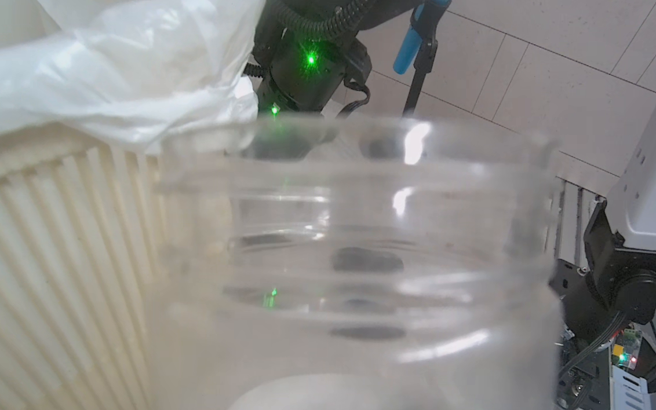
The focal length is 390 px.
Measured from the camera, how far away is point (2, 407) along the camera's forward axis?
133 millimetres

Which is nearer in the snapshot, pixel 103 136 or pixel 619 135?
pixel 103 136

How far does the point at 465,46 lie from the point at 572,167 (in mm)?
264

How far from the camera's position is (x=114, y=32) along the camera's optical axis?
0.304ft

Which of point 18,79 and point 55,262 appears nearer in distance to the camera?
point 18,79

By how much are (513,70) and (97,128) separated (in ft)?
2.202

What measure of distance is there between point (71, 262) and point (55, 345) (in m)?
0.035

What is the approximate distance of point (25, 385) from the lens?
0.451ft

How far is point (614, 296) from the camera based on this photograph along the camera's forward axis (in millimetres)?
344

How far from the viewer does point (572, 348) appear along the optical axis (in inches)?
15.36

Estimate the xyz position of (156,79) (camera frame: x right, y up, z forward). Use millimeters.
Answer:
(-42, 28, 103)

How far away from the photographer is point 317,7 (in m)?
0.299

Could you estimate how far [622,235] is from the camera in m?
0.330

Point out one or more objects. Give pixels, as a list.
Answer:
- tall jar [350,314]

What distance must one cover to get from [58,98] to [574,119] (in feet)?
2.334

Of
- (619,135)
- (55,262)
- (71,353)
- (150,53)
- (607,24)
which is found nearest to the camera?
(150,53)

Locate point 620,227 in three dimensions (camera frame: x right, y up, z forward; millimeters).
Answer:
(260, -20, 332)

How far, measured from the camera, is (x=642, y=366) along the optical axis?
407 mm
